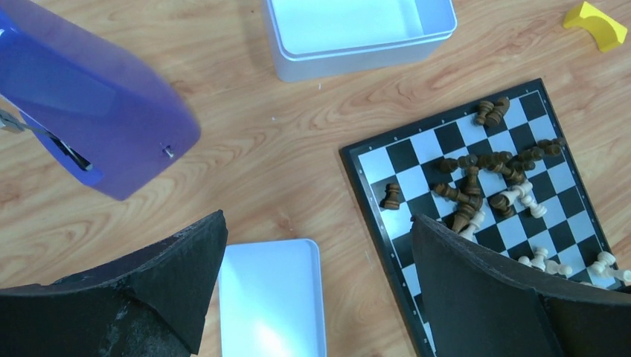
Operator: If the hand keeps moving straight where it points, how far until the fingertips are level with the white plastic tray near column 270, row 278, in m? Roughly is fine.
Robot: 0.05 meters
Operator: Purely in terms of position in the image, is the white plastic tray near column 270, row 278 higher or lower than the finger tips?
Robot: lower
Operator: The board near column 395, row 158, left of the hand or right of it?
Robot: right
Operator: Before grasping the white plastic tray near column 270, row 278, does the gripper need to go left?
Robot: yes
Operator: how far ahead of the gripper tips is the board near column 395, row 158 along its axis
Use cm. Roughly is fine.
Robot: 16 centimeters
